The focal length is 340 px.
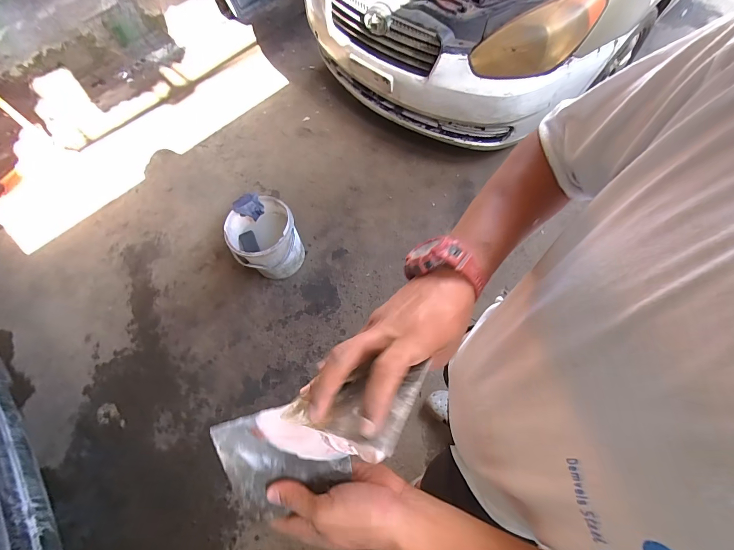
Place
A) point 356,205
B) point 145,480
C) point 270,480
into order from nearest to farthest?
point 270,480 < point 145,480 < point 356,205

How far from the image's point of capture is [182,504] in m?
1.32

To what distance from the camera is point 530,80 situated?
132.4cm

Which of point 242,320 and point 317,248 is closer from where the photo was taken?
point 242,320

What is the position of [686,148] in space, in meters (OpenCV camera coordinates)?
(0.208, -0.082, 0.220)

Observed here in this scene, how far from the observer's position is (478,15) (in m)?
1.32

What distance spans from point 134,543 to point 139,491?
16.8 centimetres

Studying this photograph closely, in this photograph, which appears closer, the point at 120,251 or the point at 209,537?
the point at 209,537

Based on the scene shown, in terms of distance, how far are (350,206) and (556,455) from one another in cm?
167.0

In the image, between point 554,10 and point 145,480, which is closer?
point 554,10

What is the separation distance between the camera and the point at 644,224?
0.754 ft

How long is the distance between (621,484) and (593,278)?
0.14m

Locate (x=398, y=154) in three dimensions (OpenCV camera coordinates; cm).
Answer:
(18.5, -70.7, 198.5)

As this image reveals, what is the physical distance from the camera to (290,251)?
1.54 meters

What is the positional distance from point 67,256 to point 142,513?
4.479 feet

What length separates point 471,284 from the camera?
0.33 metres

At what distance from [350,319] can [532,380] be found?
126.7 centimetres

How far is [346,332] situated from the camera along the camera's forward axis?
5.051 ft

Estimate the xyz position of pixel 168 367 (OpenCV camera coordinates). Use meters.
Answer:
(-0.893, 0.415, 1.524)

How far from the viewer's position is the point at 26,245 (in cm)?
186.6

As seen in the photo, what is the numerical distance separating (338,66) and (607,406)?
2060mm

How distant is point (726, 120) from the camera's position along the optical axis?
0.665 ft

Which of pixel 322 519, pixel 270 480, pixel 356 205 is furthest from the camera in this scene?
pixel 356 205
